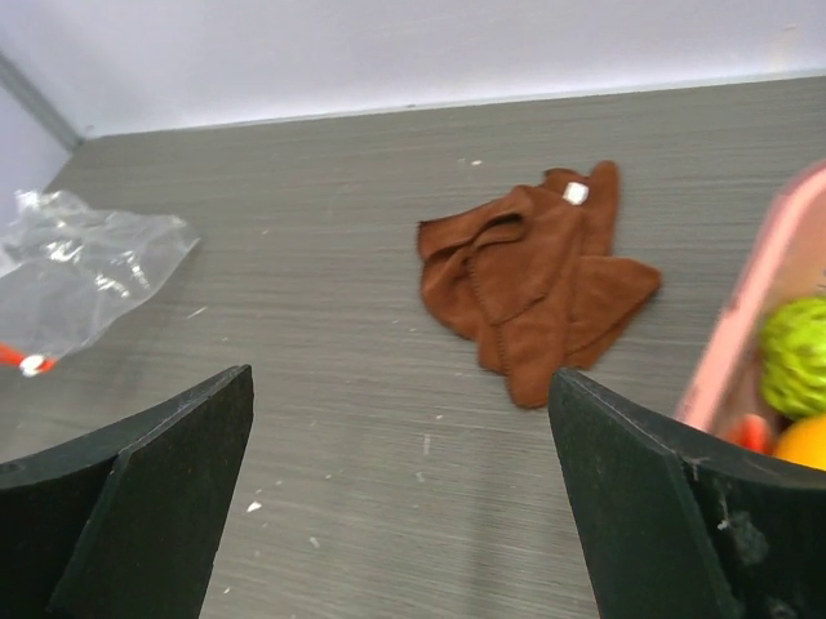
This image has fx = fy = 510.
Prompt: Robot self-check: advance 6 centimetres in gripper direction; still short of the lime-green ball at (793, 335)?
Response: yes

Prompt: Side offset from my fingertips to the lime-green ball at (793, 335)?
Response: right by 22 centimetres

